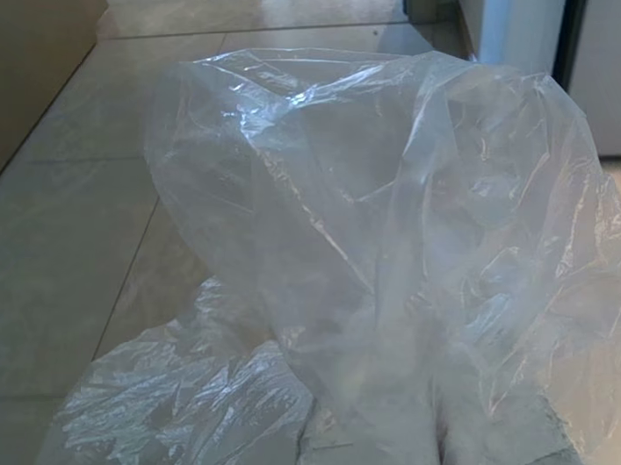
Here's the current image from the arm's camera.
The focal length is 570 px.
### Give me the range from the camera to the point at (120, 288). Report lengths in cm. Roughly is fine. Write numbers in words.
One hundred six centimetres

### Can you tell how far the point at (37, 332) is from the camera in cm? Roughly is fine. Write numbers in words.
One hundred one centimetres

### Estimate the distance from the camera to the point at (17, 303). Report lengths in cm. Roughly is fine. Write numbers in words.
One hundred seven centimetres

